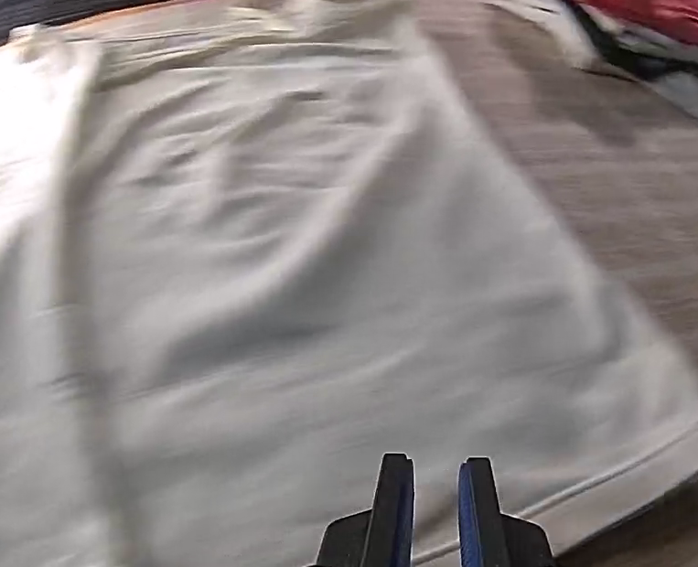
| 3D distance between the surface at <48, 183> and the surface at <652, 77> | 0.39m |
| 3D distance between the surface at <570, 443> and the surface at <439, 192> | 0.13m |
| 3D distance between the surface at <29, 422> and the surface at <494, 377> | 0.16m |
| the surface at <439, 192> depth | 0.26m |
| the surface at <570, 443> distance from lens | 0.16m |
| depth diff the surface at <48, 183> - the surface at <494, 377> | 0.06m |
